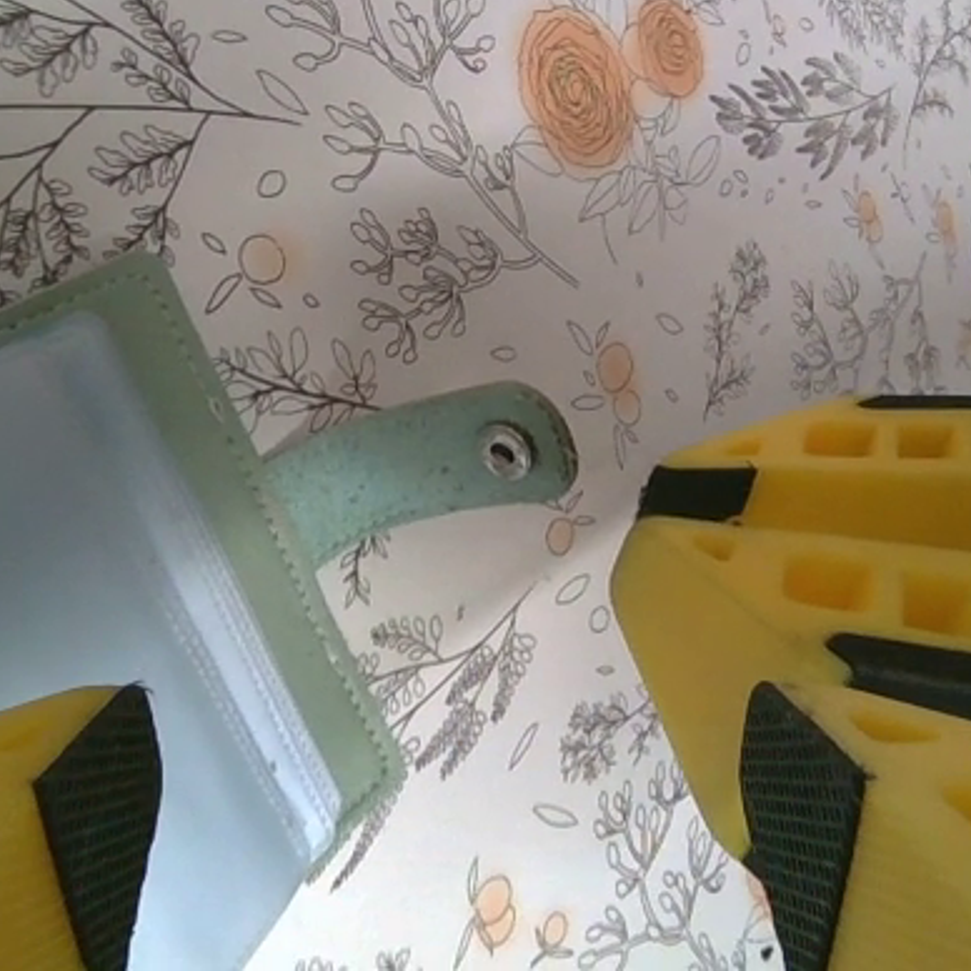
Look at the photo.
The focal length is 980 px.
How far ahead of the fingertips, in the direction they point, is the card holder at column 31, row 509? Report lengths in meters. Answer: 0.042
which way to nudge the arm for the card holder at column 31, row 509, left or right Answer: left
